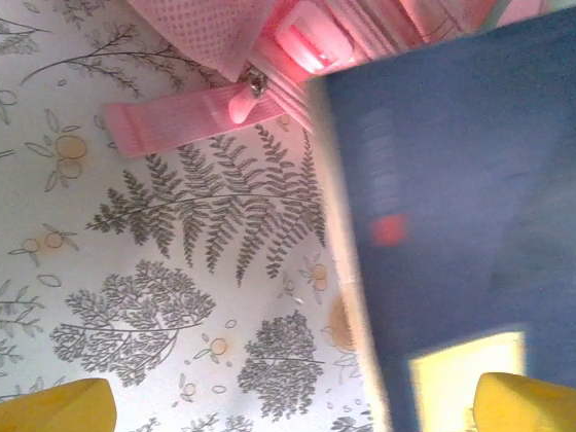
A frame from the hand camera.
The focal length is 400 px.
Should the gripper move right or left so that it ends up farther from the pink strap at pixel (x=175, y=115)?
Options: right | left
right
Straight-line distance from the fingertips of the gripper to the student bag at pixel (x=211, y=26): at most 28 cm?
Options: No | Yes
Yes
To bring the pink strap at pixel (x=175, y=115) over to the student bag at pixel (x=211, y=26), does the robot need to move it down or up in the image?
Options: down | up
up
